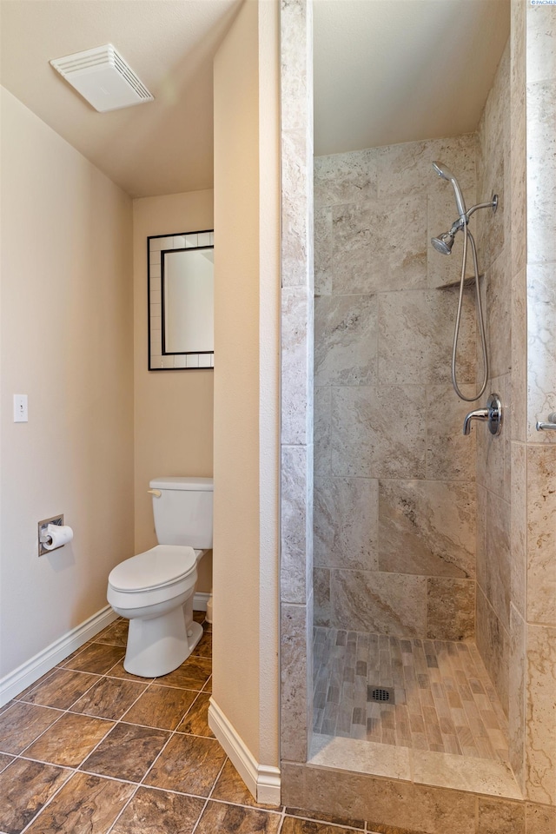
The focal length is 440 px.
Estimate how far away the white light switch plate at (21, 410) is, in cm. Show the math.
Endpoints: (20, 394), (20, 423)
Physical size ≈ 12.7 cm
Apparent size = 423 - 394 = 29 px
Depth = focal length × physical size / apparent size = 440 × 12.7 / 29 = 192.7 cm
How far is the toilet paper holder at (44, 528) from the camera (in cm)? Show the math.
Endpoints: (62, 514), (39, 556)
Physical size ≈ 22.0 cm
Apparent size = √((62 - 39)² + (556 - 514)²) = 48 px
Depth = focal length × physical size / apparent size = 440 × 22.0 / 48 = 201.7 cm
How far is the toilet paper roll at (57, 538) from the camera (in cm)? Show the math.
Endpoints: (41, 536), (73, 536)
Physical size ≈ 14.6 cm
Apparent size = 73 - 41 = 32 px
Depth = focal length × physical size / apparent size = 440 × 14.6 / 32 = 200.8 cm
